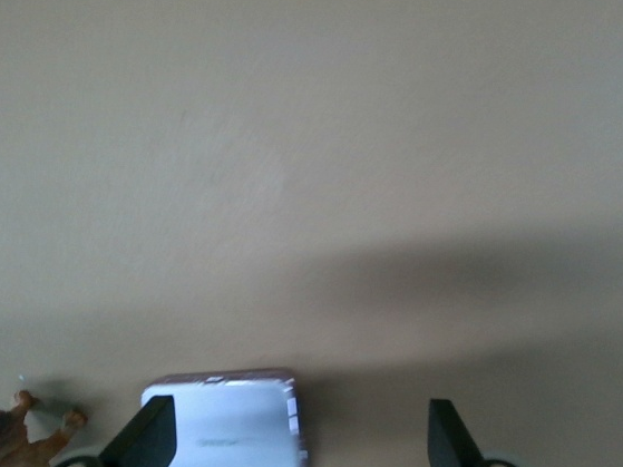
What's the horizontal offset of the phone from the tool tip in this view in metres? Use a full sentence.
For the fingers to line up with the phone, the hand should shift 0.034 meters left.

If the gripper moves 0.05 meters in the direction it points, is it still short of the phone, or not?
Nope

